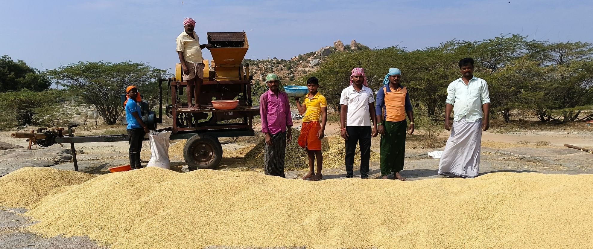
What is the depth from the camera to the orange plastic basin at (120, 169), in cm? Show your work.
Edges: (109, 170), (130, 167)
Physical size across the line of sight ≈ 32.0 cm
Size in the image = √((130 - 109)² + (170 - 167)²) = 21 px
Focal length ≈ 370 px
Depth = focal length · physical size / size in the image = 370 · 32.0 / 21 = 563.8 cm
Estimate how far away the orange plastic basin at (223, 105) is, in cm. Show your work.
Edges: (212, 104), (238, 104)
Physical size across the line of sight ≈ 38.1 cm
Size in the image = 238 - 212 = 26 px
Depth = focal length · physical size / size in the image = 370 · 38.1 / 26 = 542.2 cm
